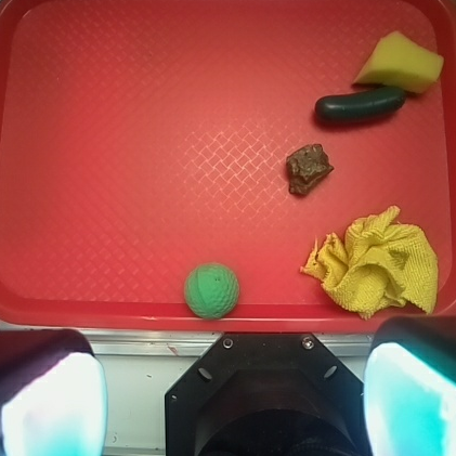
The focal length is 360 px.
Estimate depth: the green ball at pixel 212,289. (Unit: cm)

About 25.3 cm.

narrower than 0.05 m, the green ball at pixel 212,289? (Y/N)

Y.

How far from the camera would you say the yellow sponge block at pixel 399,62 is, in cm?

About 26.6 cm.

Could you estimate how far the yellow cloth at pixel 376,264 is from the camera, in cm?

About 25.4 cm.

